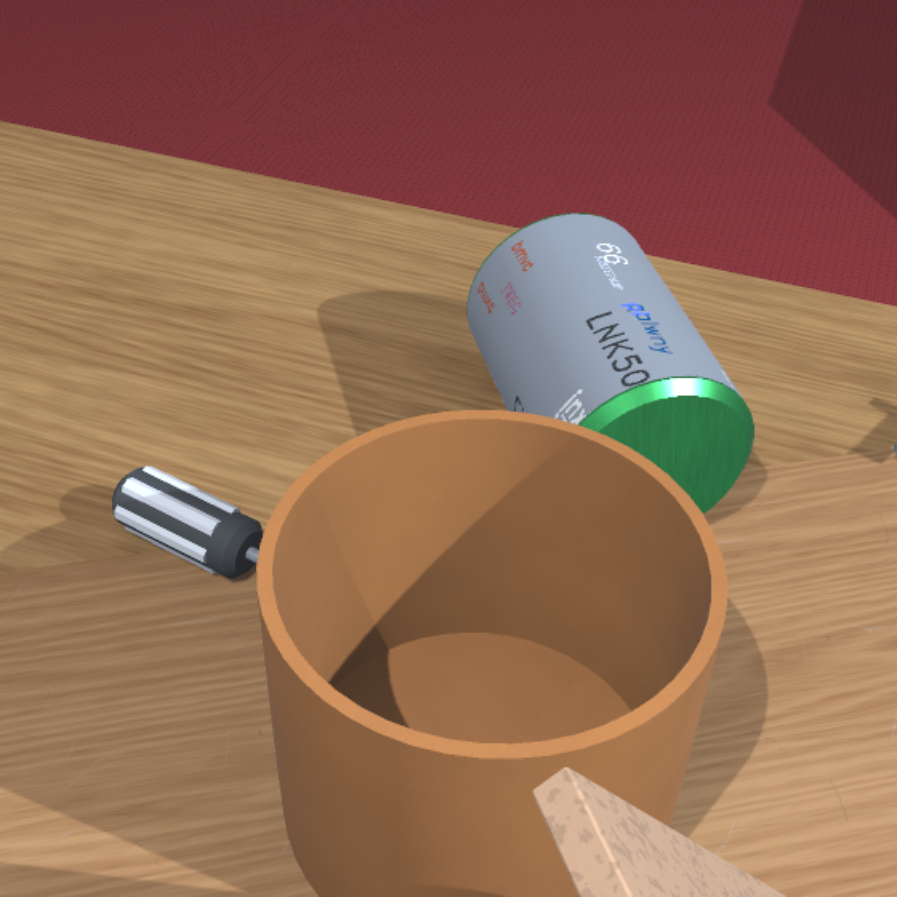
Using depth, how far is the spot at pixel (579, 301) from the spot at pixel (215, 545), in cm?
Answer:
15.0 cm.
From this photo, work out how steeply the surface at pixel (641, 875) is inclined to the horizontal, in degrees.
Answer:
52 deg.
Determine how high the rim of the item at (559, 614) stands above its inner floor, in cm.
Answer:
9.1 cm.
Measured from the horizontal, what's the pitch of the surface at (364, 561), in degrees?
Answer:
90 deg.
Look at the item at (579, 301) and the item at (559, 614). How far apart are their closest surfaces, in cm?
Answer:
3.8 cm.
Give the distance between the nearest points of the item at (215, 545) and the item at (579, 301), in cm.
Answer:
7.1 cm.
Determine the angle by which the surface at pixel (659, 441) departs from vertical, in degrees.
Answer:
0 deg.
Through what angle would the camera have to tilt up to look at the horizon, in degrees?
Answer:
42 deg.
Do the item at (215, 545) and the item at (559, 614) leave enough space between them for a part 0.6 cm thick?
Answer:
Yes.
